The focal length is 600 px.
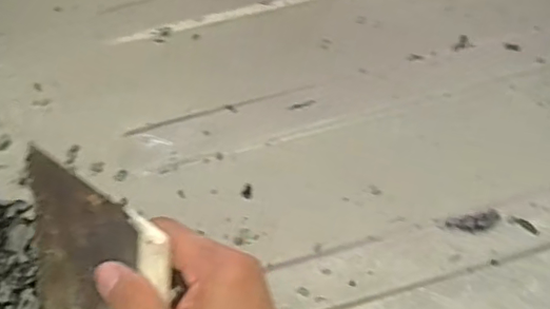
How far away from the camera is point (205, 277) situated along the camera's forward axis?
0.30 metres

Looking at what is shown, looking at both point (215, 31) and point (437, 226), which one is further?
point (215, 31)

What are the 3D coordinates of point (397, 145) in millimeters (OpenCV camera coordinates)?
(105, -8, 518)

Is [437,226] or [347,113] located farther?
[347,113]

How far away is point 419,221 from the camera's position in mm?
484

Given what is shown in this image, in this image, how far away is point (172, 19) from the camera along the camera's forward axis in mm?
594

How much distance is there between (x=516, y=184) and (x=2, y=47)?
0.49 m

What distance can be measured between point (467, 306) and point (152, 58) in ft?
1.15

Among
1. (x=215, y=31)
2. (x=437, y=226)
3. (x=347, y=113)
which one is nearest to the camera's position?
(x=437, y=226)

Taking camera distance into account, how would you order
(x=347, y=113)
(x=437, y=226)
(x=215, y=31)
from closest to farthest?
(x=437, y=226) < (x=347, y=113) < (x=215, y=31)

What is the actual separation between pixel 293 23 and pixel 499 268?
11.48 inches

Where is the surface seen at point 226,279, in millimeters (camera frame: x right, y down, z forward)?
(-25, 63, 294)

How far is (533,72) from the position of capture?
0.56 m

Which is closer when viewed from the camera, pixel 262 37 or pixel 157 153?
pixel 157 153

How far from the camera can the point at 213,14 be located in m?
0.60

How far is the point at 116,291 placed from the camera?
1.021ft

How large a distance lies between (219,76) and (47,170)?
0.25m

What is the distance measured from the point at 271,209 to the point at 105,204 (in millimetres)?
190

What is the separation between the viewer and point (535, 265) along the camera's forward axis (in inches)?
18.52

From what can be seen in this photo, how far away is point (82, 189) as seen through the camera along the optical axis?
0.32 m

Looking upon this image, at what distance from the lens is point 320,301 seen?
1.481 ft

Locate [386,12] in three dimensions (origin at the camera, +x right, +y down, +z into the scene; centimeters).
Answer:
(10.8, -13.9, 59.5)
